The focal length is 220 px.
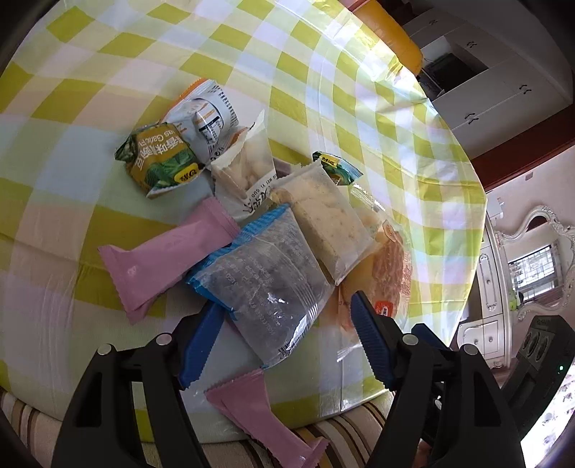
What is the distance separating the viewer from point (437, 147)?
411 millimetres

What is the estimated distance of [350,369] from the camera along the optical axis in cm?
16.9

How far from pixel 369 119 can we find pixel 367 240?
32.3 centimetres

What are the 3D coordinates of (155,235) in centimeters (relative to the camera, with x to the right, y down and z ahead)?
(-7.8, -0.3, 11.4)

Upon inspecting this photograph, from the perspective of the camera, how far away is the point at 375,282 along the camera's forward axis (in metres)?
0.15

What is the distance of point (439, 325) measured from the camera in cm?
33.2

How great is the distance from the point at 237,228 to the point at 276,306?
0.05 meters

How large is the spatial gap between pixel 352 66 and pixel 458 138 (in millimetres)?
1800

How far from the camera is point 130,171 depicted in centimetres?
10.7

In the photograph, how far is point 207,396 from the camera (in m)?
0.10

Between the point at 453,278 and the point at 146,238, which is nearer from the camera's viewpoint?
the point at 146,238

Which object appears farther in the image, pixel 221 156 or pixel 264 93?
pixel 264 93

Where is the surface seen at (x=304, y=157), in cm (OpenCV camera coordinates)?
(1.7, -8.7, 22.4)

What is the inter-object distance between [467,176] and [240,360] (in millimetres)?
540

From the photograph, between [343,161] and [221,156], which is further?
[343,161]

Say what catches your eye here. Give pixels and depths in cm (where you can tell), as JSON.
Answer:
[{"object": "pink packet", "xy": [162, 257], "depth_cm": 9.6}, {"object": "checked tabletop", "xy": [108, 72]}]

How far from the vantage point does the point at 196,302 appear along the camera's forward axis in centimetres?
11.7

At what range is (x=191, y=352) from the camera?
69 millimetres
